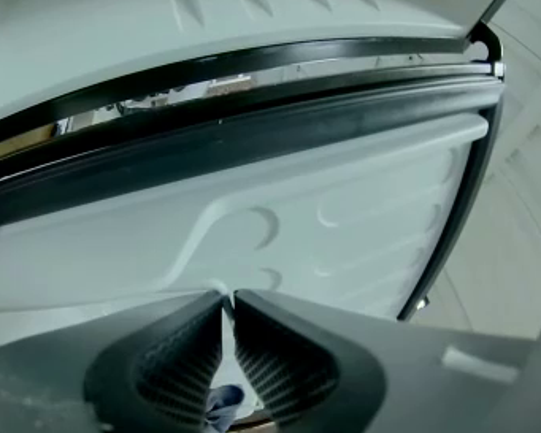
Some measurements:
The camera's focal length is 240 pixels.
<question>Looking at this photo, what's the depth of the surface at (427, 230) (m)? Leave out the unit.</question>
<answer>0.245</answer>
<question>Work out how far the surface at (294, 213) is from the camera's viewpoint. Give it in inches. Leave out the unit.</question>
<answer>6.4</answer>
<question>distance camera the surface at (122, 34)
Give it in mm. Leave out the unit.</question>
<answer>89</answer>
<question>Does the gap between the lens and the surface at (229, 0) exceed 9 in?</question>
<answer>Nope</answer>
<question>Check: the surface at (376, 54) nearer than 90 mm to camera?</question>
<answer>Nope</answer>
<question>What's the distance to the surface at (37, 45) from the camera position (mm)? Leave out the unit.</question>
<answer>77</answer>
